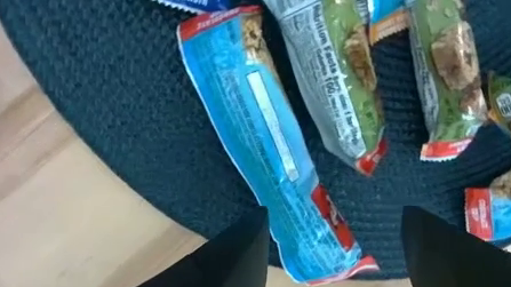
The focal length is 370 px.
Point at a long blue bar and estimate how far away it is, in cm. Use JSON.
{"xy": [271, 146], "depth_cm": 14.8}
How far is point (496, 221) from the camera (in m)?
0.195
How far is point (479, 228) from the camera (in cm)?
19.8
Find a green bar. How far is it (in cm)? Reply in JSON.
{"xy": [332, 79], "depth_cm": 15.5}
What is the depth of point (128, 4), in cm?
14.9
